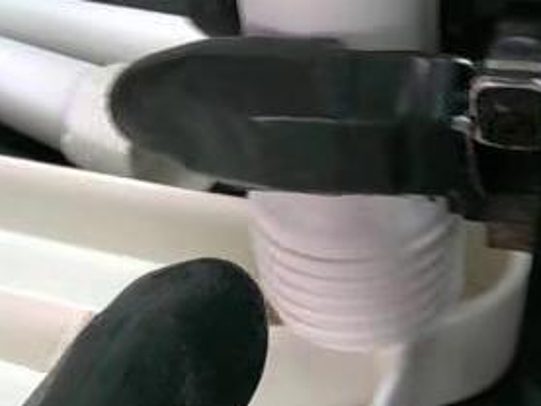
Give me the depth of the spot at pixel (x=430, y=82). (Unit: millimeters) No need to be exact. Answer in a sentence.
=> In this image, the depth of the spot at pixel (x=430, y=82) is roughly 106 mm.
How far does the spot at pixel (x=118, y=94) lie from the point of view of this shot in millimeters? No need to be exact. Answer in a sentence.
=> The z-distance from the camera to the spot at pixel (x=118, y=94) is 127 mm.
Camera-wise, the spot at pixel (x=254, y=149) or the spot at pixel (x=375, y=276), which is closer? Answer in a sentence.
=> When the spot at pixel (x=254, y=149) and the spot at pixel (x=375, y=276) are compared by distance to the camera, the closer is the spot at pixel (x=254, y=149).
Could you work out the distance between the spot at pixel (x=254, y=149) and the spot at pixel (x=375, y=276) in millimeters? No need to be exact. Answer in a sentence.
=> The vector from the spot at pixel (x=254, y=149) to the spot at pixel (x=375, y=276) has a length of 37 mm.
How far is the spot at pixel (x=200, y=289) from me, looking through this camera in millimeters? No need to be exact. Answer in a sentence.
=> The range from the camera to the spot at pixel (x=200, y=289) is 90 mm.
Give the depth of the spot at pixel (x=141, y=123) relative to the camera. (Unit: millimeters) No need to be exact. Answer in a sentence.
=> The z-distance from the camera to the spot at pixel (x=141, y=123) is 126 mm.
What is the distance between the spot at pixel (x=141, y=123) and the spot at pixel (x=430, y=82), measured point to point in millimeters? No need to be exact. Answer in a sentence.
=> The spot at pixel (x=141, y=123) and the spot at pixel (x=430, y=82) sit about 46 mm from each other.
